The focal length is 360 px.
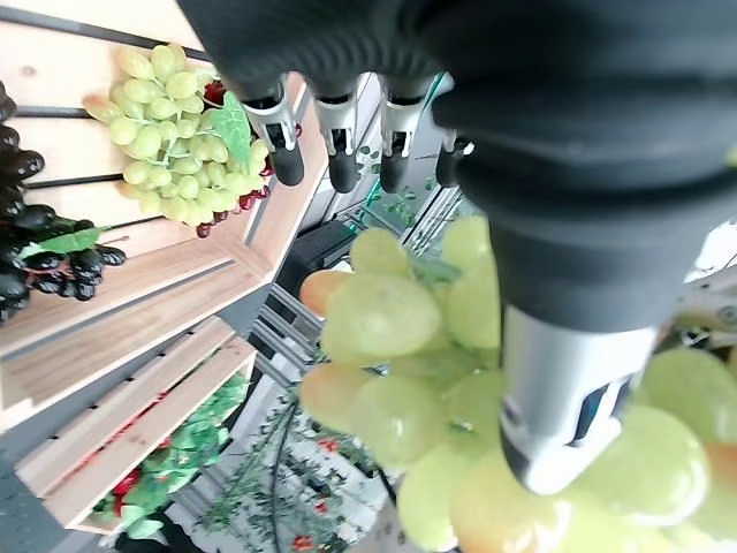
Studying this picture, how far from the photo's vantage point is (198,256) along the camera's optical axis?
18.36 inches

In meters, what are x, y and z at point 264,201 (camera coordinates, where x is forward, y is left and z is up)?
(0.491, 0.152, 0.130)

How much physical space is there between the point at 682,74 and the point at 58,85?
13.28 inches

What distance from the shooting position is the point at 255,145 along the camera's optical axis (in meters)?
0.36

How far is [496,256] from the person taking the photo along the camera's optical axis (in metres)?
0.07

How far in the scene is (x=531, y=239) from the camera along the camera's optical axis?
0.192 ft

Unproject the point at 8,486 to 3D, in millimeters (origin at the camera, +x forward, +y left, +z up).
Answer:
(476, 496, -258)

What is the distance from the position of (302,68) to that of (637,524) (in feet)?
0.44

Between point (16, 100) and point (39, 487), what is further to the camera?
point (39, 487)

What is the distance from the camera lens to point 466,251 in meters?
0.11

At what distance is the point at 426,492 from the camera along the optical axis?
0.383 ft

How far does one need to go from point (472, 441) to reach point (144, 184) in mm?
349

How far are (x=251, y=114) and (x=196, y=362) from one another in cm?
70.3

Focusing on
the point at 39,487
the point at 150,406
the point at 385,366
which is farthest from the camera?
the point at 150,406

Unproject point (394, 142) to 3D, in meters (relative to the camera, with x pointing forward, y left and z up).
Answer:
(0.154, -0.008, 0.066)

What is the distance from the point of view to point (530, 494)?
0.09 m

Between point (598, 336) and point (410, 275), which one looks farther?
point (410, 275)

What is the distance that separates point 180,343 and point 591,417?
31.10 inches

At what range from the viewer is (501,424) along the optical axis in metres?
0.09

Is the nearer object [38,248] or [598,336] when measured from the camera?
[598,336]

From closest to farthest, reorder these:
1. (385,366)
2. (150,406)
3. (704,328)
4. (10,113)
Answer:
(385,366) → (704,328) → (10,113) → (150,406)

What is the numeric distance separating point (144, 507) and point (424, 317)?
2.529ft

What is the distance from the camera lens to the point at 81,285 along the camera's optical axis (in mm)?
283
